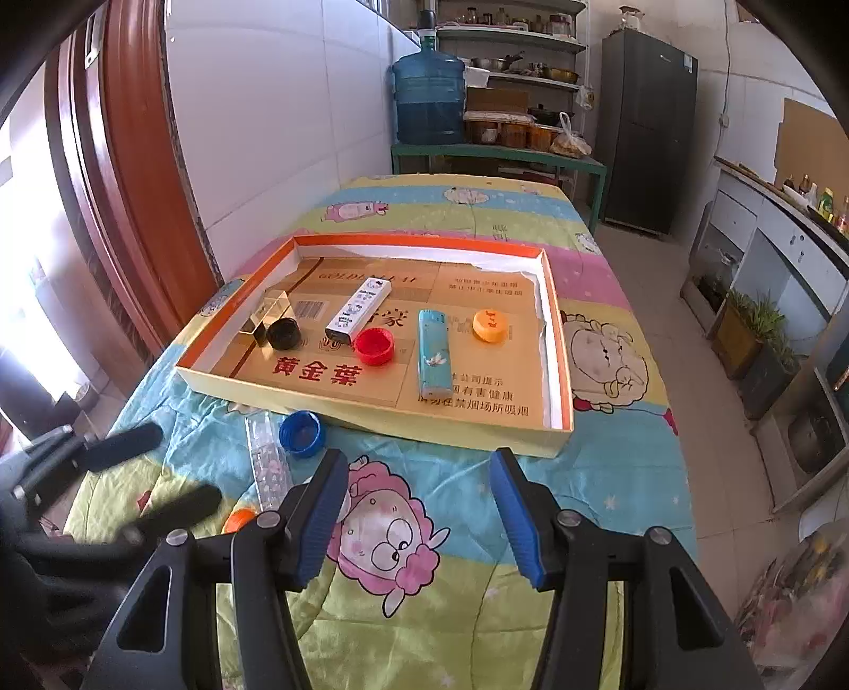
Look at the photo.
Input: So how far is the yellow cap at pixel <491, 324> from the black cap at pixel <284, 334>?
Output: 17.5 centimetres
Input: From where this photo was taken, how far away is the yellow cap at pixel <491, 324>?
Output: 25.8 centimetres
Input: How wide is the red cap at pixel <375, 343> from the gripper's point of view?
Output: 3.2 centimetres
